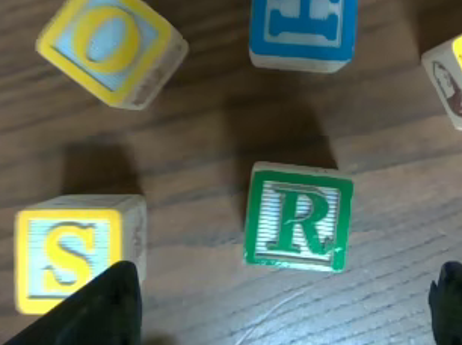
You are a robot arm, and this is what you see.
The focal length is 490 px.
A box must be placed so both the yellow cube at (79,232) and the green cube at (301,195) are to its left in the image. Which one should it sit just beside, the yellow cube at (79,232) or the green cube at (301,195)? The green cube.
Which side should I shove the green cube at (301,195) from, right or left, so it slides out of the frame across the more distant side edge? Right.
